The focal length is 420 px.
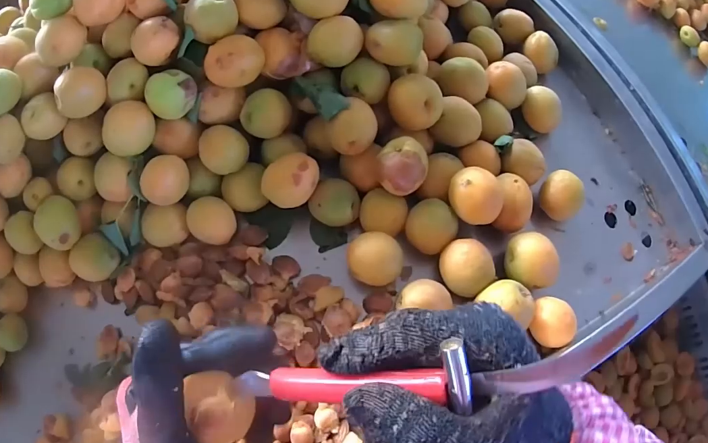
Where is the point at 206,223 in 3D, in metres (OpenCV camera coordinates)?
(-0.132, 0.000, 0.360)

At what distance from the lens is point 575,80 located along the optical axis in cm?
47.4

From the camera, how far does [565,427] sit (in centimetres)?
16.3

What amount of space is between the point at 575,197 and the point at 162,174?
393mm

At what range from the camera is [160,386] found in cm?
18.0

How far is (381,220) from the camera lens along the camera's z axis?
1.203 feet

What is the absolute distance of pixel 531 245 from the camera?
13.53 inches

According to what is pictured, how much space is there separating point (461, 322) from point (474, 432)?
0.045 metres

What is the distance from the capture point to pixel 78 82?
295mm

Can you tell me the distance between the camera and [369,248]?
340 millimetres

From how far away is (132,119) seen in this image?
31.4 cm

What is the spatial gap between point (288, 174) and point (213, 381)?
0.188m

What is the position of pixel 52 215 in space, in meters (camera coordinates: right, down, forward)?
(-0.283, -0.013, 0.320)

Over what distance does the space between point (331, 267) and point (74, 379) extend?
0.288 m

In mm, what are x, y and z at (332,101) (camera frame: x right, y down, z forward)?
(-16, -101, 341)

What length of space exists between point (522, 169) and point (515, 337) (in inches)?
10.59

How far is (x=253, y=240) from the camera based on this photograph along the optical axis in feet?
1.248

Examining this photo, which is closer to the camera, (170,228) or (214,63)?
(214,63)

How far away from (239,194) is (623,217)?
0.425 m

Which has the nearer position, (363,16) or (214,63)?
(214,63)
